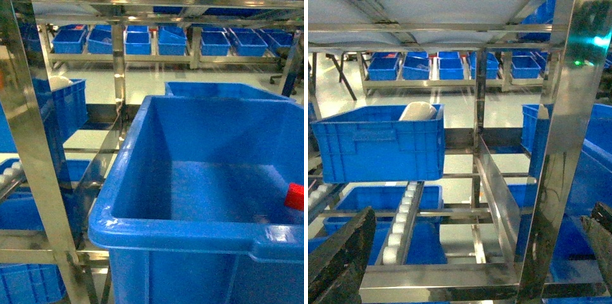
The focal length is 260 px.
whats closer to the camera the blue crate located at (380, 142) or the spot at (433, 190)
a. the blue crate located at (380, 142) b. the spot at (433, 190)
a. the blue crate located at (380, 142)
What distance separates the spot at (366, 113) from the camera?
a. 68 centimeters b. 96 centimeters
b. 96 centimeters
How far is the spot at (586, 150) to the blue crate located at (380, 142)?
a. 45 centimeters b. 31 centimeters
a. 45 centimeters
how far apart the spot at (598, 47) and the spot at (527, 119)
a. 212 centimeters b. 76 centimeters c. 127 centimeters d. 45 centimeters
b. 76 centimeters
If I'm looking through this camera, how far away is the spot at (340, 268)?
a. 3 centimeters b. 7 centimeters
b. 7 centimeters
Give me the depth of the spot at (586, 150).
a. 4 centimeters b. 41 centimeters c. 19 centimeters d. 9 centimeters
b. 41 centimeters
